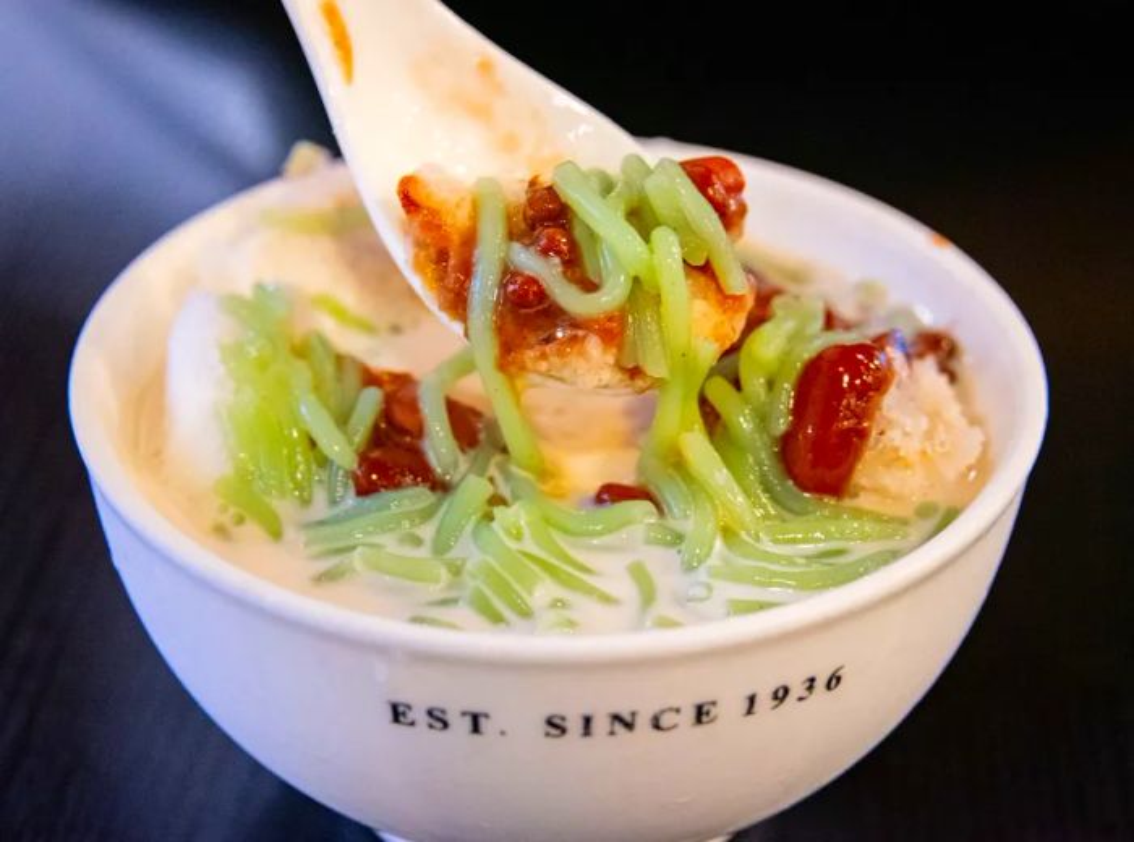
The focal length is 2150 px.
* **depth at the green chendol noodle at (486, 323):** 0.32 m.
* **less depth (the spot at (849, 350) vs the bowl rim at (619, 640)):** The bowl rim at (619, 640).
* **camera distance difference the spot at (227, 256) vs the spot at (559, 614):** 0.07 m.
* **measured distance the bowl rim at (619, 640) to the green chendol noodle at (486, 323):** 0.07 m.
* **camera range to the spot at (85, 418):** 0.31 m.
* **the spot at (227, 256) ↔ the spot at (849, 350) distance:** 0.11 m.
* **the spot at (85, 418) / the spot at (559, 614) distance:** 0.07 m.
